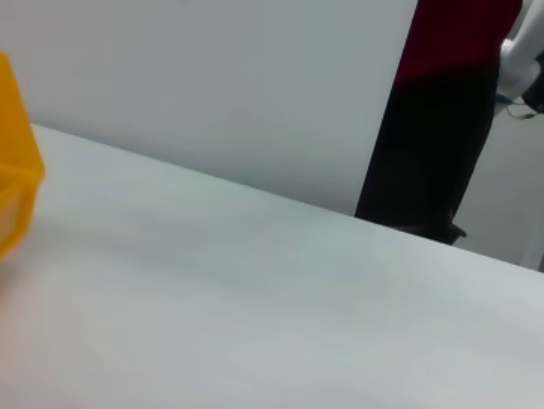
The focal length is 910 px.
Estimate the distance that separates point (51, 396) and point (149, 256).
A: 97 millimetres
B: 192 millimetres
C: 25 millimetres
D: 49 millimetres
B: 192 millimetres
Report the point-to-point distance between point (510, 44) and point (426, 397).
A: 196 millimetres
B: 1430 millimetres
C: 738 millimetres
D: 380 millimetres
B: 1430 millimetres
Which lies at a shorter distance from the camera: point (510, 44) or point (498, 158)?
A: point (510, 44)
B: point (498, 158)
A: point (510, 44)
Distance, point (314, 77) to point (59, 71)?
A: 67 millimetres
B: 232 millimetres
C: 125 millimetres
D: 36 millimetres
B: 232 millimetres
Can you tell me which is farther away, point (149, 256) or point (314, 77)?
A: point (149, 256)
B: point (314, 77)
B: point (314, 77)
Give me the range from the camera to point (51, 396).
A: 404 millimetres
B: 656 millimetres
A: 404 millimetres
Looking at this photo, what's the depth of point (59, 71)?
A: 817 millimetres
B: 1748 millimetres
A: 817 millimetres
